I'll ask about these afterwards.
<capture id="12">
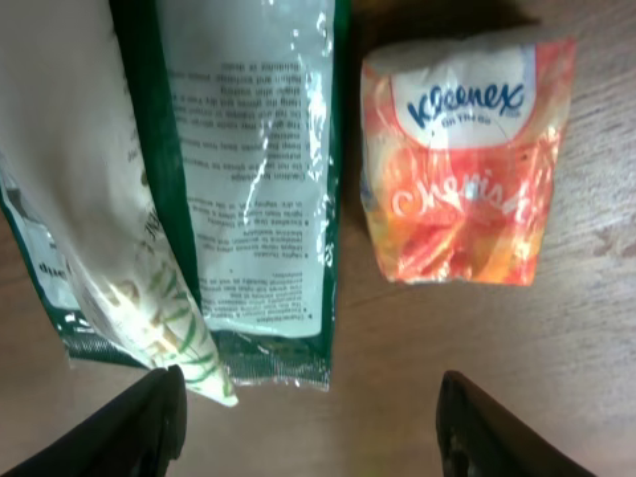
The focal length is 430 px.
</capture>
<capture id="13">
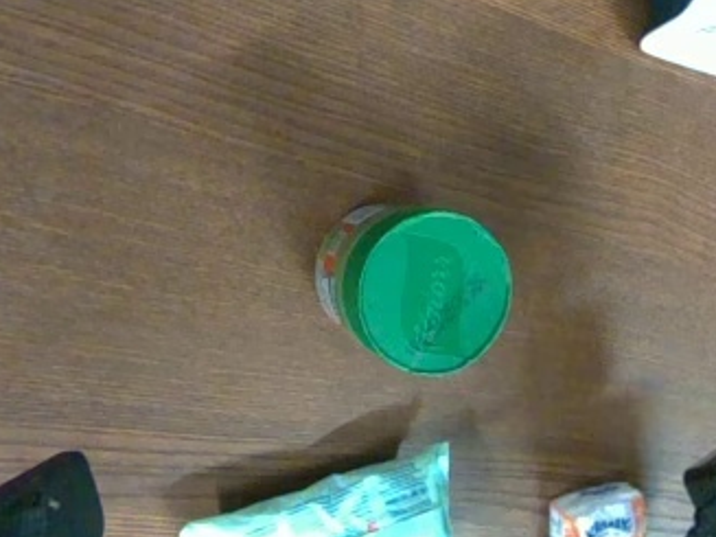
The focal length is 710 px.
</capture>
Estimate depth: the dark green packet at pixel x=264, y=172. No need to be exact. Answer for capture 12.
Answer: 15 centimeters
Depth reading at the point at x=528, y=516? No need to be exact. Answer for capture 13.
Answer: 40 centimeters
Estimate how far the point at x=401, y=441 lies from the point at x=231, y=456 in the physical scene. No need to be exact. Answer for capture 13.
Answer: 9 centimeters
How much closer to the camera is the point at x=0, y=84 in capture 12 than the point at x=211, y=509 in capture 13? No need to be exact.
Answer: 26 centimeters
